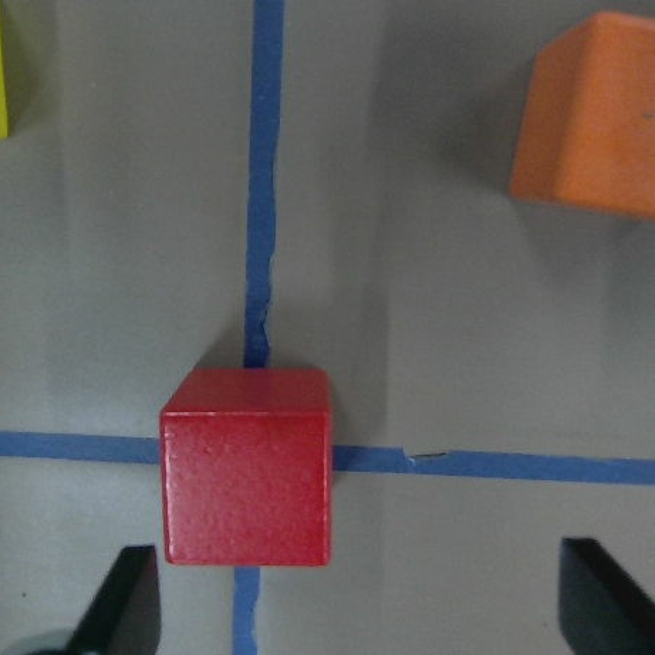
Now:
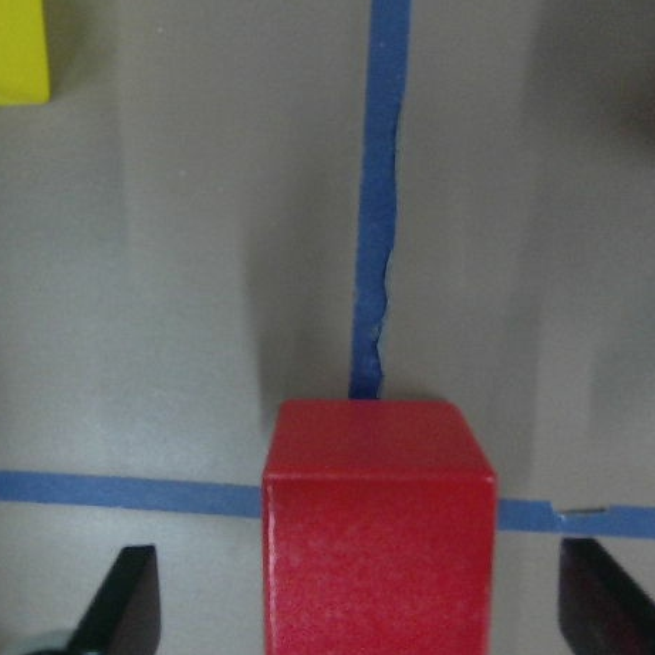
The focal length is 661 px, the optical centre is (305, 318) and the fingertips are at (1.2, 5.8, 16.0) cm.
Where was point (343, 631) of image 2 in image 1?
[221, 528]
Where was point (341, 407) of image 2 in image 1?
[235, 372]
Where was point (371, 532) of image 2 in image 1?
[240, 454]
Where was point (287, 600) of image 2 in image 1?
[180, 505]
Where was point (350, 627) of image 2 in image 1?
[227, 525]
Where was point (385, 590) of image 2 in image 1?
[252, 497]
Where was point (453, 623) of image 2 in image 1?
[303, 522]
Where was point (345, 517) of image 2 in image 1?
[221, 443]
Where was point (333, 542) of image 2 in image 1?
[213, 462]
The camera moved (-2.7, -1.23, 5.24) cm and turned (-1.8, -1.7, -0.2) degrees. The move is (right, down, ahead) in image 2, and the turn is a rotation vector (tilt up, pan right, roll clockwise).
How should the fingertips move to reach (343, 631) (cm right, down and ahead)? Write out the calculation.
Same point in image 1: (221, 528)
Lens distortion: small
With the camera's turn undone = (221, 528) rotated by (1.8, 1.7, 0.2) degrees = (241, 504)
Disparity in y = 504 - 631 = -127 px
Pixels from centre = 504 - 318 = 186 px
Depth = (focal length * move down - pixels from centre * move ahead) / disparity = (661 * (-1.23) - 186 * 5.24) / (-127) = (-813.03 - 974.64) / (-127) = -1787.67 / (-127) = 14.1 cm
Right of the camera = (x - centre x) * depth / focal length = (343 - 305) * 14.1 / 661 = 0.8 cm
Down from the camera = (y - centre y) * depth / focal length = (631 - 318) * 14.1 / 661 = 6.7 cm
From the fingertips = (right, down, depth) - fingertips = (0.8, 6.7, 14.1) - (1.2, 5.8, 16.0) = (-0.4, 0.9, -1.9) cm
Would closing now pinch that exact spot? yes
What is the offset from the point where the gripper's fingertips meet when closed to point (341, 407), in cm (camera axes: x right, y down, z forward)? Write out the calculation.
Same point in image 1: (235, 372)
Lens distortion: small
With the camera's turn undone = (235, 372) rotated by (1.8, 1.7, 0.2) degrees = (255, 351)
Disparity in x = 255 - 341 = -86 px
Pixels from centre = 255 - 305 = -50 px
Depth = (focal length * move right - pixels from centre * move ahead) / disparity = (661 * (-2.7) - (-50) * 5.24) / (-86) = (-1784.7 - (-262)) / (-86) = -1522.7 / (-86) = 17.7 cm
Right of the camera = (x - centre x) * depth / focal length = (341 - 305) * 17.7 / 661 = 1.0 cm
Down from the camera = (y - centre y) * depth / focal length = (407 - 318) * 17.7 / 661 = 2.4 cm
From the fingertips = (right, down, depth) - fingertips = (1.0, 2.4, 17.7) - (1.2, 5.8, 16.0) = (-0.2, -3.4, 1.7) cm
Would closing now pinch that exact spot? no
